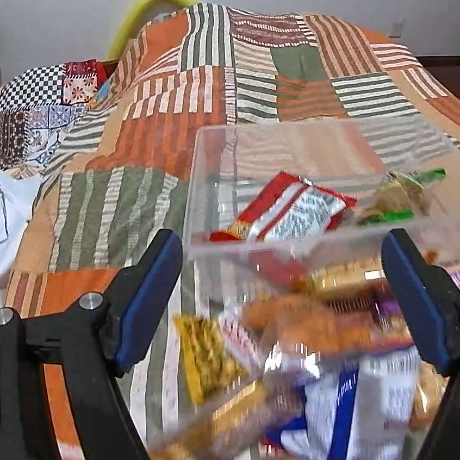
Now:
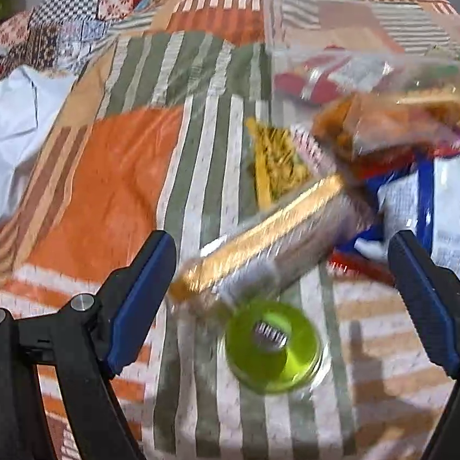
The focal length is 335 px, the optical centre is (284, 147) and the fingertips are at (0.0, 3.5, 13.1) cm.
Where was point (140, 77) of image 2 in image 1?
[83, 226]
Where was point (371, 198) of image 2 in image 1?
[297, 394]
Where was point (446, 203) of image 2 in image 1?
[366, 414]
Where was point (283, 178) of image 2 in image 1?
[212, 373]
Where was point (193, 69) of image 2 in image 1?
[132, 223]
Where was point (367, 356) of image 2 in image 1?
out of view
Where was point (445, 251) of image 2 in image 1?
[361, 457]
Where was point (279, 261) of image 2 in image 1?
out of view
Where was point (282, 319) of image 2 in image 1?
out of view
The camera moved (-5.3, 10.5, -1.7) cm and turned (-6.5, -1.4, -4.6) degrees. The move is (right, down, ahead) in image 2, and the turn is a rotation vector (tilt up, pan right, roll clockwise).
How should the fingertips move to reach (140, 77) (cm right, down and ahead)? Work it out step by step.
Match in image 1: (83, 226)
Lens distortion: too large to triangulate
Estimated depth ≈ 32.4 cm
Right of the camera ≈ -15.2 cm
Down from the camera ≈ -7.3 cm
Offset = (right, down, depth) - fingertips = (-15.2, -7.3, 32.4) - (0.0, 3.5, 13.1) = (-15.2, -10.8, 19.3) cm
Between the fingers? no
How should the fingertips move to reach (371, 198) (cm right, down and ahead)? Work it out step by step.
Match in image 1: (297, 394)
Lens distortion: too large to triangulate
Estimated depth ≈ 20.3 cm
Right of the camera ≈ 5.5 cm
Down from the camera ≈ 3.2 cm
Offset = (right, down, depth) - fingertips = (5.5, 3.2, 20.3) - (0.0, 3.5, 13.1) = (5.5, -0.3, 7.2) cm
Between the fingers? no
